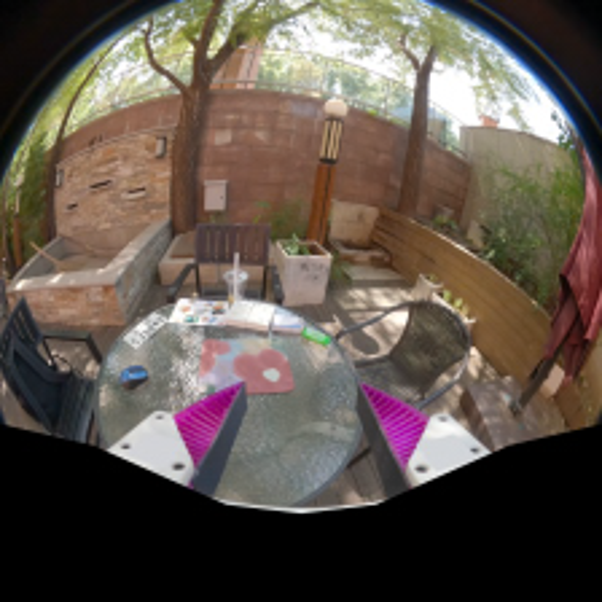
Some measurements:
From the lens, the spot at pixel (216, 116) is about 2.4 m away.
Relative to the camera, the white planter at (302, 270) sits at a depth of 2.0 m.
The wooden bench at (485, 291) lies at roughly 1.9 m from the camera.
As the crow flies, the wooden bench at (485, 291) to the white planter at (302, 270) is 1.9 m.
The depth at the spot at pixel (227, 135) is 2.6 m.
